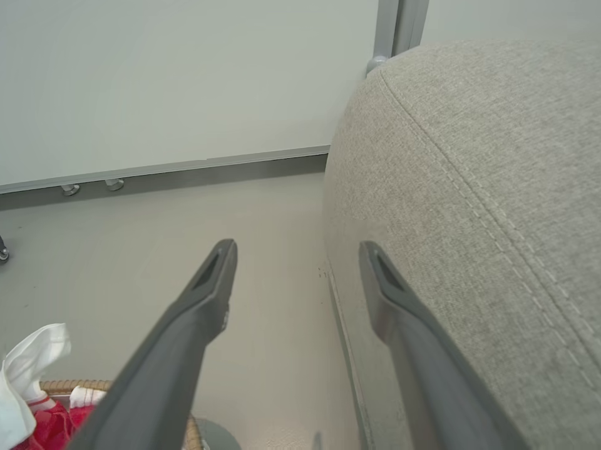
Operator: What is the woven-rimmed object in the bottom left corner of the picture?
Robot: A basket
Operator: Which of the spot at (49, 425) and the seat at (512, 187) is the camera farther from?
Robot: I'd go with the spot at (49, 425).
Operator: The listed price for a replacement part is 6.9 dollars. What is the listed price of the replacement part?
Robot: The listed price is 6.9 dollars.
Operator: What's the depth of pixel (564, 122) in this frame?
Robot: About 0.147 meters from the camera.
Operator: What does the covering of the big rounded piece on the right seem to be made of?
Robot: It seems to be made of a woven grey fabric with stitched seams.
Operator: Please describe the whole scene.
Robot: Two dark gripper fingers reach over a smooth grey floor, with a large rounded piece of fabric-covered furniture on the right. A plain pale panel stands across the back. At the lower left is a woven-rimmed container holding red and white items.
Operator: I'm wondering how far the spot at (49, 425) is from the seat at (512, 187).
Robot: Around 0.351 meters.
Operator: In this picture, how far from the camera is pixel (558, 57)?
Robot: 0.184 meters from the camera.
